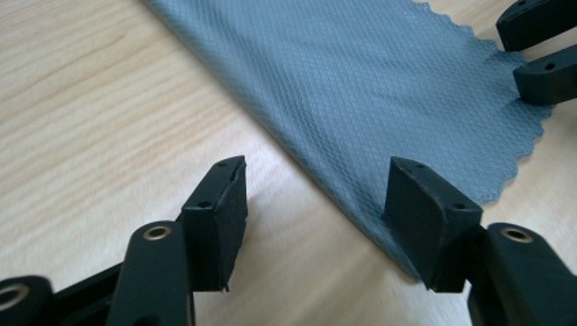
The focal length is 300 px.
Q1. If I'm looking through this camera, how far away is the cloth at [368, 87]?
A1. 135 mm

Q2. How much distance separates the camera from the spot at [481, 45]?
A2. 152 mm

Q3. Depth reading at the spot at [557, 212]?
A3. 108 mm

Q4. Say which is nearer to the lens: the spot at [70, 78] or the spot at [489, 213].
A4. the spot at [489, 213]

